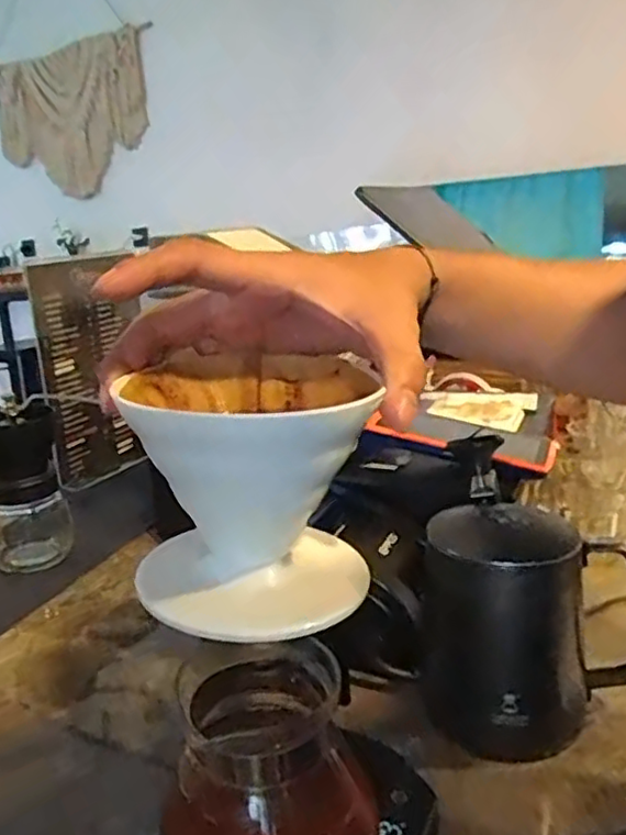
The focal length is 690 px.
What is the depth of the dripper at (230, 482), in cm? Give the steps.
Edge pixels: (316, 356), (316, 632)
Real span ~ 12.2 cm
Span in pixels = 632 - 356 = 276 px
Distance from the camera = focal length * real span / span in pixels = 690 * 12.2 / 276 = 30.5 cm
